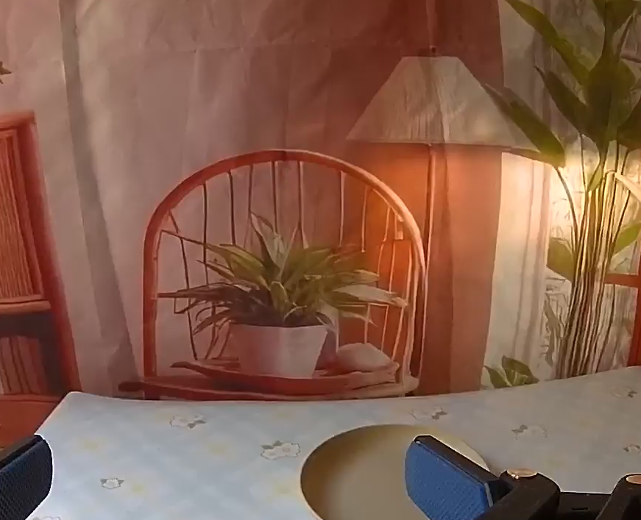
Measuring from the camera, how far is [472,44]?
24.98 inches

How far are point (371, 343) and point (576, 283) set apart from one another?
325 millimetres

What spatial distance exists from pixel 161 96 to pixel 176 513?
1.583 ft

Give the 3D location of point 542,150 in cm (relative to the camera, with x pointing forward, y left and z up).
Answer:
(68.6, -30.2, 14.9)

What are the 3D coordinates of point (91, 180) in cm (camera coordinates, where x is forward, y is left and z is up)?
(66.7, 29.4, 10.8)

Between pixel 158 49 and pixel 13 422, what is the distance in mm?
643

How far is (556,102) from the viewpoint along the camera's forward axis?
66.4cm

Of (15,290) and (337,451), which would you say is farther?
(15,290)

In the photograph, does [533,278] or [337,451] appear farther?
[533,278]

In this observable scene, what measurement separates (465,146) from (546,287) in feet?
0.80

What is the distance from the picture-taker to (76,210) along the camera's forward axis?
26.73 inches

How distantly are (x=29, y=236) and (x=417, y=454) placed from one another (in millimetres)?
702

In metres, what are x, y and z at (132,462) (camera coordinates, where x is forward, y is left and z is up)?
(0.554, 0.204, -0.225)

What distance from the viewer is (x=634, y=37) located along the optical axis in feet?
2.07

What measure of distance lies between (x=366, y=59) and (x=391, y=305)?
1.073 feet

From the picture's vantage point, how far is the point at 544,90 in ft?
2.16

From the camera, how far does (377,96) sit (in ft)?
2.15

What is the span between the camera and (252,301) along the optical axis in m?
0.74

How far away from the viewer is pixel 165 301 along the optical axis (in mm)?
735

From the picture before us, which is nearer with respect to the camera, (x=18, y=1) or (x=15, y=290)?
(x=18, y=1)

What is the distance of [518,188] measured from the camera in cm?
70.3
